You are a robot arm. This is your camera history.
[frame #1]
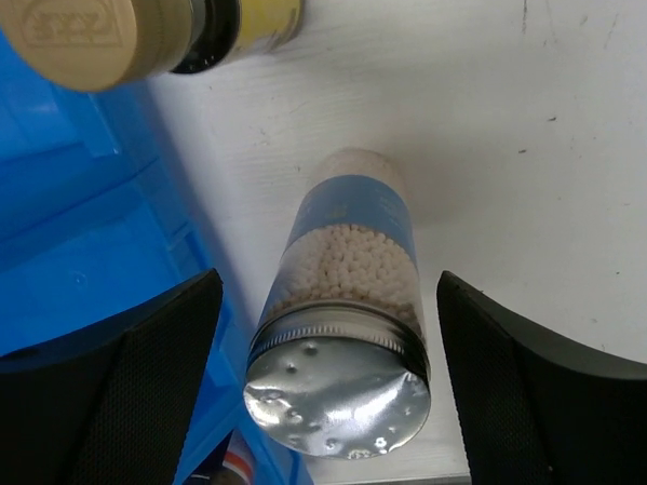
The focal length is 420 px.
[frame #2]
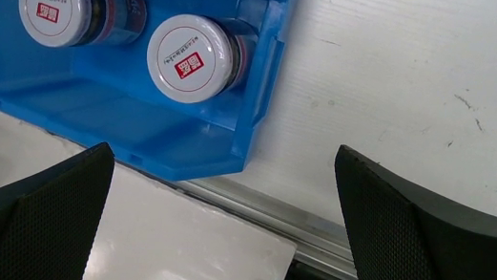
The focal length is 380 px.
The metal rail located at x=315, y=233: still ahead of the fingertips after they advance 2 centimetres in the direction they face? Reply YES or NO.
YES
